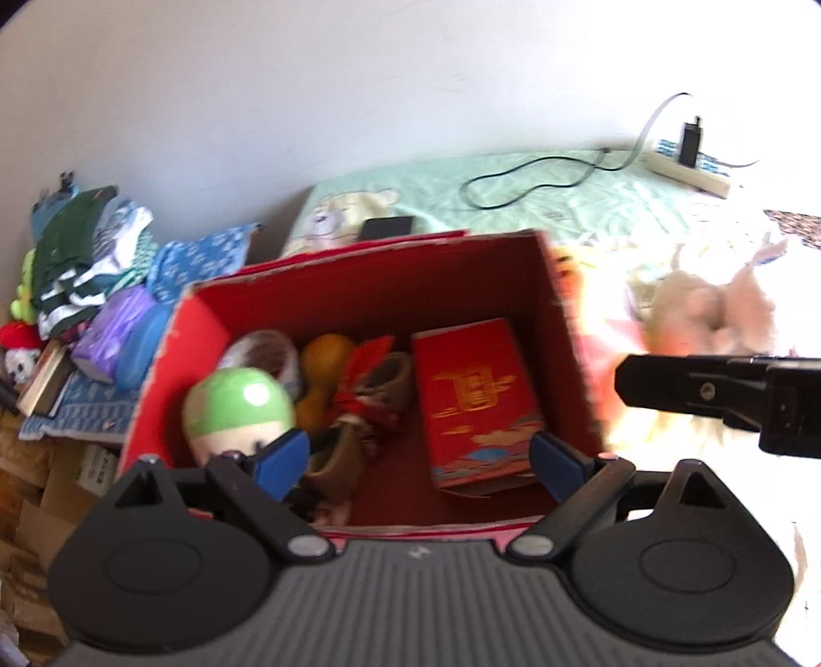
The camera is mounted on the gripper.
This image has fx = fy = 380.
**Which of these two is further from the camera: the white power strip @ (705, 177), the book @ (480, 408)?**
The white power strip.

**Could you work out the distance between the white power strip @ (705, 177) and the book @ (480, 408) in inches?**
21.3 in.

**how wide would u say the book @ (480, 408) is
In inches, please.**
3.2 in.

